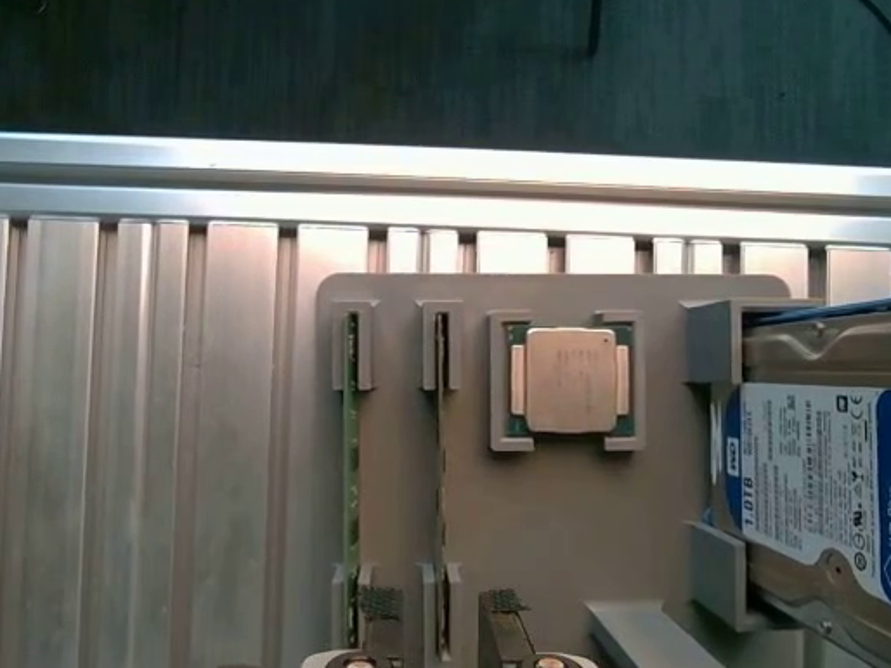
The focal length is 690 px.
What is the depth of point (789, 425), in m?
0.232
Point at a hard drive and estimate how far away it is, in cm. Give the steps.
Position in the image: (839, 460)
Edge pixels: (838, 309), (838, 642)
Apparent size = 642 − 309 = 333 px
True size ≈ 10.3 cm
Distance = focal length × true size / apparent size = 690 × 10.3 / 333 = 21.3 cm
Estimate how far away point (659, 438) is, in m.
0.296
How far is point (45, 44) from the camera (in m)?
1.148
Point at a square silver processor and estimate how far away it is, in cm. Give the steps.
Position in the image: (571, 379)
Edge pixels: (569, 328), (569, 432)
Apparent size = 432 − 328 = 104 px
True size ≈ 4.3 cm
Distance = focal length × true size / apparent size = 690 × 4.3 / 104 = 28.5 cm
